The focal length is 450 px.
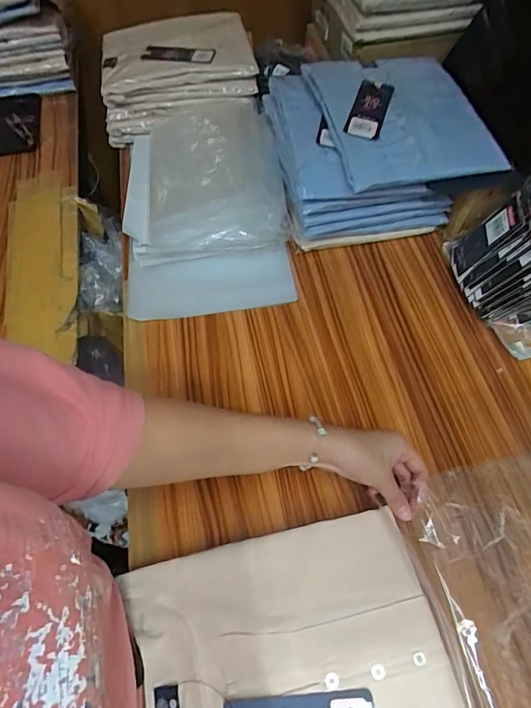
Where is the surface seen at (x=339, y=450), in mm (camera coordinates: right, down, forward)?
(68, 88, 414)

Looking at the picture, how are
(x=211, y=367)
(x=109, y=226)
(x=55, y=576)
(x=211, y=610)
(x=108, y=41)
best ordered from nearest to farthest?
(x=55, y=576) → (x=211, y=610) → (x=211, y=367) → (x=109, y=226) → (x=108, y=41)

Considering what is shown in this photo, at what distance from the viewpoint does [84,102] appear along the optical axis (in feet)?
3.373

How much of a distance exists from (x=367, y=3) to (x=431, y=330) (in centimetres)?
48.7

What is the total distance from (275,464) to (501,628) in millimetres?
238

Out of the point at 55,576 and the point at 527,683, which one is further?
the point at 527,683

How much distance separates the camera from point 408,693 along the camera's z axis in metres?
0.364

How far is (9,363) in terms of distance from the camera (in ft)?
0.975

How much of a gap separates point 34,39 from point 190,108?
0.333 m

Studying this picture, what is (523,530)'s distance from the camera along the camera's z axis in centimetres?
44.6

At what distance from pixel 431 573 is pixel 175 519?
0.259 meters

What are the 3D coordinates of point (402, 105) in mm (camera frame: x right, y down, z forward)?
(186, -338, 616)

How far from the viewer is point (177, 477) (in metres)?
0.383

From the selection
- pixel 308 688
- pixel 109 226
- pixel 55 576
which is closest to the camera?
pixel 55 576

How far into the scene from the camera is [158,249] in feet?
2.146

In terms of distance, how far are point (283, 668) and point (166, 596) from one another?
0.121 meters

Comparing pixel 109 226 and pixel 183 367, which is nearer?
pixel 183 367

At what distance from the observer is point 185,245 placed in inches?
25.35

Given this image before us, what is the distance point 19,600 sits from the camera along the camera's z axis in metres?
0.193

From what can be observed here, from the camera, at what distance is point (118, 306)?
2.209 ft

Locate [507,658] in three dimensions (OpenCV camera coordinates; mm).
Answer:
(202, 254, 378)

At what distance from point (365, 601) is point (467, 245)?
463mm

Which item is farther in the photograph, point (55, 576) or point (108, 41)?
point (108, 41)
